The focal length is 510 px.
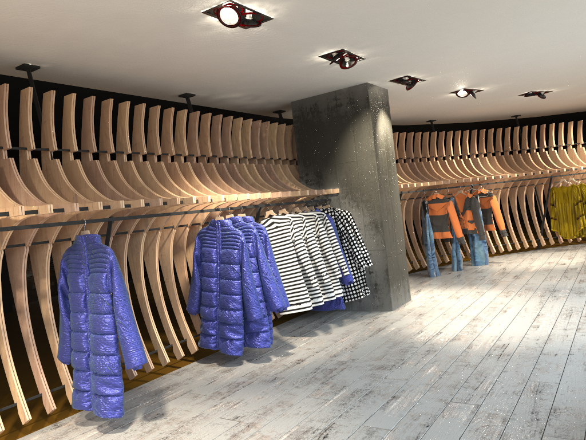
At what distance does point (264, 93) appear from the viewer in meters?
6.08

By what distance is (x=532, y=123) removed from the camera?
43.7ft

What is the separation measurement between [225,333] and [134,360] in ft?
4.39

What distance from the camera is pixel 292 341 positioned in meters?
5.25

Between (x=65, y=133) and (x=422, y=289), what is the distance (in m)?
5.20

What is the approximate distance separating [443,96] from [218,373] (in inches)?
208

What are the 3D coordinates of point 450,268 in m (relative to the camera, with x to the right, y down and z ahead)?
(2.80, 1.02, 9.06)

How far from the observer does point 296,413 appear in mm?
3376

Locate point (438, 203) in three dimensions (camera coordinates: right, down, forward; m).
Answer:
(2.46, -0.14, 8.57)

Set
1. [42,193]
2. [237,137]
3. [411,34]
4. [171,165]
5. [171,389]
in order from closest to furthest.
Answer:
[42,193] → [171,389] → [411,34] → [171,165] → [237,137]

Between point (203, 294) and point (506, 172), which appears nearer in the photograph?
point (203, 294)

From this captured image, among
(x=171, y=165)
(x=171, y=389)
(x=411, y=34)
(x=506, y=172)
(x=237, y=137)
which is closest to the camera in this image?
(x=171, y=389)

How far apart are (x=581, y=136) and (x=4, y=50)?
1044 cm

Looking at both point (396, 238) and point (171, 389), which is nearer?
point (171, 389)

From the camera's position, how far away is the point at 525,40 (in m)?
5.09

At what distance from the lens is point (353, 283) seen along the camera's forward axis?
19.6 feet

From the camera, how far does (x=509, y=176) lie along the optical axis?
30.9ft

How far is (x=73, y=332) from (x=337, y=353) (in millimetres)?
2264

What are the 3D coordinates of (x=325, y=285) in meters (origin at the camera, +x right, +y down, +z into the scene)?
(0.36, 0.82, 5.57)

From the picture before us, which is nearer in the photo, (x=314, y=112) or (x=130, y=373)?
(x=130, y=373)

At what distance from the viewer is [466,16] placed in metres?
4.21

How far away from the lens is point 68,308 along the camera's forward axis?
3.69 metres

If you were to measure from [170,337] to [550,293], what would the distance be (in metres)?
4.48
